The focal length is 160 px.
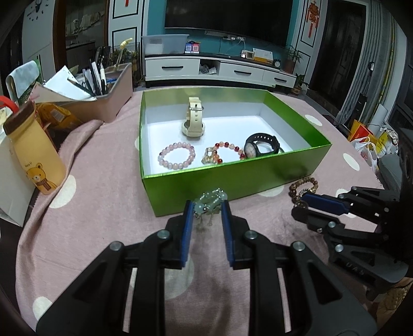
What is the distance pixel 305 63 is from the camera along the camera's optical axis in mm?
1883

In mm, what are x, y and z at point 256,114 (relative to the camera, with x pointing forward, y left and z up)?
(367, -124, 124)

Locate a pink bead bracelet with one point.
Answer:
(177, 155)

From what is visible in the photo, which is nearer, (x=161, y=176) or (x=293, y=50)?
(x=161, y=176)

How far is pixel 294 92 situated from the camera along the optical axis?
2.075 meters

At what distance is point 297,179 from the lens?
0.775 ft

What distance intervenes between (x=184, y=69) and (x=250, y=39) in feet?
3.441

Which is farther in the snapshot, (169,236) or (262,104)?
(262,104)

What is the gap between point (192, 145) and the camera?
26.6 cm

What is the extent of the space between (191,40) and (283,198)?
2.060m

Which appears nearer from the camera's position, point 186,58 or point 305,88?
point 186,58

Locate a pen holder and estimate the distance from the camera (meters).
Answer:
[103, 88], 0.270 meters

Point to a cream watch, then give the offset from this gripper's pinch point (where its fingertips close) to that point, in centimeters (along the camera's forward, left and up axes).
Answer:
[193, 122], offset (11.3, 1.9, 10.1)

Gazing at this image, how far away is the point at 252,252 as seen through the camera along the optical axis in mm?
69

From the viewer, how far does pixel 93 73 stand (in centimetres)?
25.3

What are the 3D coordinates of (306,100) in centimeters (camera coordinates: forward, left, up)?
(210.5, -168.2, 106.1)

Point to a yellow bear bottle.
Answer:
[34, 157]

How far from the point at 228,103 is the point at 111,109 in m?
0.258

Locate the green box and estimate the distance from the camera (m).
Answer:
(232, 181), 0.163 m

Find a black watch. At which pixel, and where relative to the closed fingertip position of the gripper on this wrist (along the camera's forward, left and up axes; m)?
(262, 146), offset (0.157, -0.107, 0.068)

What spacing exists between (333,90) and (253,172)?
3195 millimetres

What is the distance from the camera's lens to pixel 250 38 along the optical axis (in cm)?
156.3

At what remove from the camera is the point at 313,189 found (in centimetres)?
21.3
